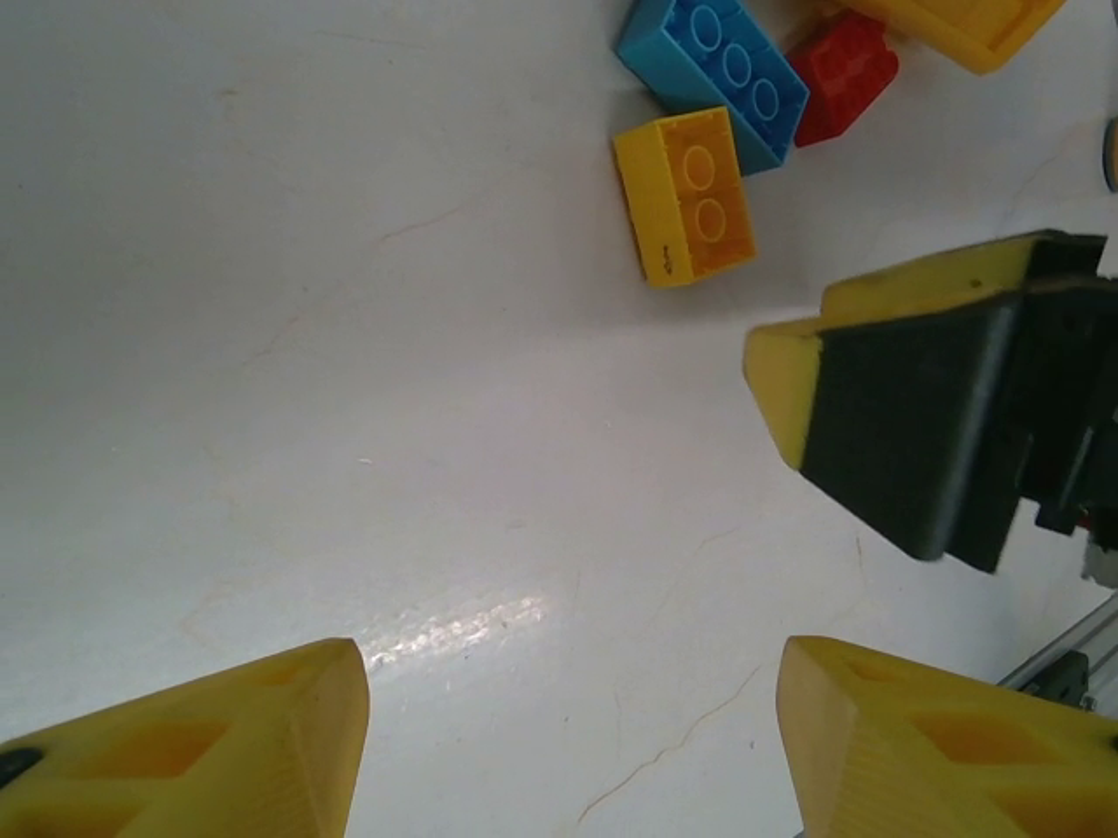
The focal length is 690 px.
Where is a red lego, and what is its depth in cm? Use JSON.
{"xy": [844, 61], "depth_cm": 25.0}
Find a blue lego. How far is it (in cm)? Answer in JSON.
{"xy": [701, 53], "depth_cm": 20.6}
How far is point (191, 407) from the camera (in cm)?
15.0
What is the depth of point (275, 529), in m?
0.163
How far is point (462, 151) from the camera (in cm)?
18.5
